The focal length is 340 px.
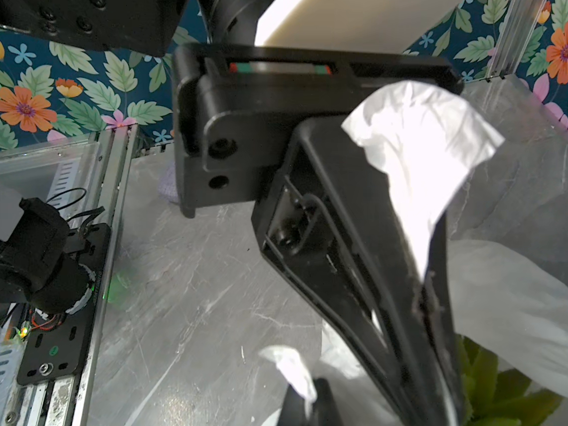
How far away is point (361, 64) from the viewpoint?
0.107 m

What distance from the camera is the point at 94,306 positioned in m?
0.455

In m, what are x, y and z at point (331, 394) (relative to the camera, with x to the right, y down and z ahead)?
(0.012, 0.043, 0.085)

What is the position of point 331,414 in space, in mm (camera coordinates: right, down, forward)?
(11, 44, 78)

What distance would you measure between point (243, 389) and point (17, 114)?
0.605 meters

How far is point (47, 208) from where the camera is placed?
1.305 ft

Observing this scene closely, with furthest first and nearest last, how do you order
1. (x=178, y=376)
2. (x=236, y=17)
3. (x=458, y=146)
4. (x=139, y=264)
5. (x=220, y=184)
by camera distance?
(x=139, y=264)
(x=178, y=376)
(x=236, y=17)
(x=220, y=184)
(x=458, y=146)

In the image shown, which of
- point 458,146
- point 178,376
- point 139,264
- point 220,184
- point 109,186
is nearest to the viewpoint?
point 458,146

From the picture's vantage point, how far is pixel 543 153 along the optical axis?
20.00 inches

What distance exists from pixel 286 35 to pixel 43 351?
0.483 metres

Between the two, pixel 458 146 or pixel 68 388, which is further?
pixel 68 388

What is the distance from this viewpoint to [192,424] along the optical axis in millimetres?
364

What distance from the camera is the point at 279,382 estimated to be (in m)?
0.375

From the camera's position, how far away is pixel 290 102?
8.9 centimetres

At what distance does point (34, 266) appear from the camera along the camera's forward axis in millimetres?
376

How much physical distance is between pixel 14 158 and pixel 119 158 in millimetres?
217

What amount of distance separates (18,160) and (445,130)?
79.2 centimetres

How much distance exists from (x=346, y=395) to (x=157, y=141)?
68.1cm

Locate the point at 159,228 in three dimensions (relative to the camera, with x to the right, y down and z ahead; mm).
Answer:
(-188, 21, 523)

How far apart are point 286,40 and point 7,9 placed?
11.2 cm

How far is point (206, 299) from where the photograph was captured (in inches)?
17.49

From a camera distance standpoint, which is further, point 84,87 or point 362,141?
point 84,87

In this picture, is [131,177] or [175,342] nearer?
[175,342]
